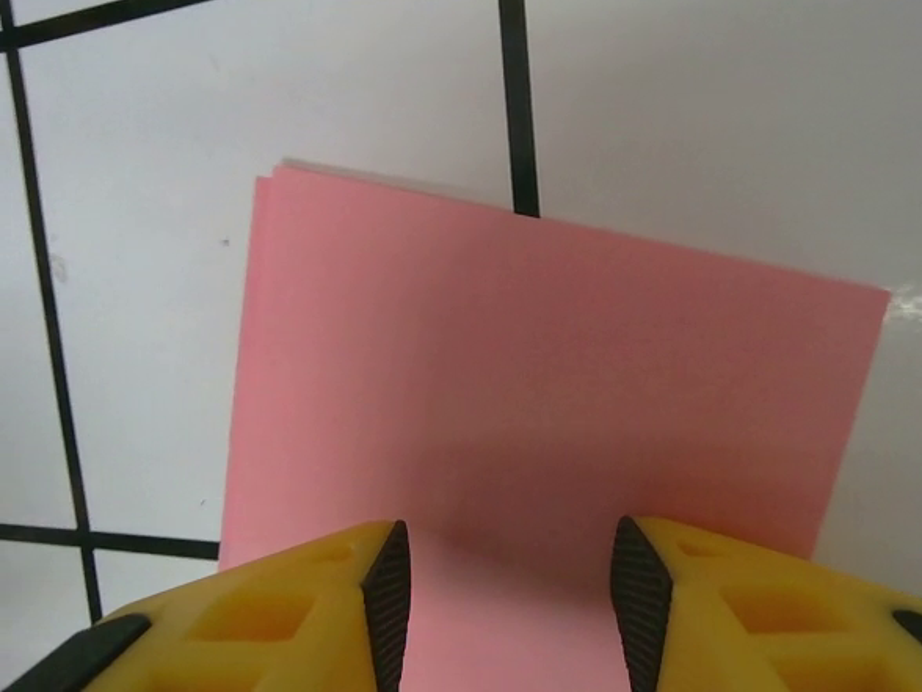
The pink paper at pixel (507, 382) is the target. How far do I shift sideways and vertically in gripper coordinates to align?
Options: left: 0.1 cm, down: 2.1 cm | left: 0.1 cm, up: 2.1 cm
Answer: left: 0.1 cm, up: 2.1 cm
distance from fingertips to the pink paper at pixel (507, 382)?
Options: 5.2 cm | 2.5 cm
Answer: 2.5 cm
